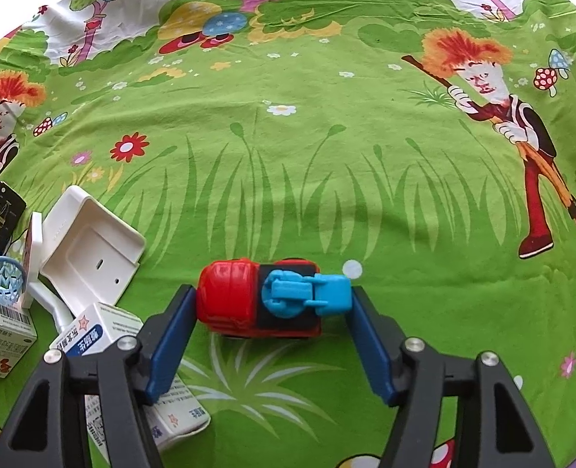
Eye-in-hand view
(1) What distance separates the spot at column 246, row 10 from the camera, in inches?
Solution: 10 inches
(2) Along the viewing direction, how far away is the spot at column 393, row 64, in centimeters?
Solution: 21 centimeters
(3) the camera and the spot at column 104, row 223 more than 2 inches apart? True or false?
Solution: True
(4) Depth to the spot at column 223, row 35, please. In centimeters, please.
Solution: 25 centimeters
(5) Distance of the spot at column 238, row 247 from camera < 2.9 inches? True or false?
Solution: False
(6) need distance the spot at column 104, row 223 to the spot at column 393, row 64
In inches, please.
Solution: 11 inches
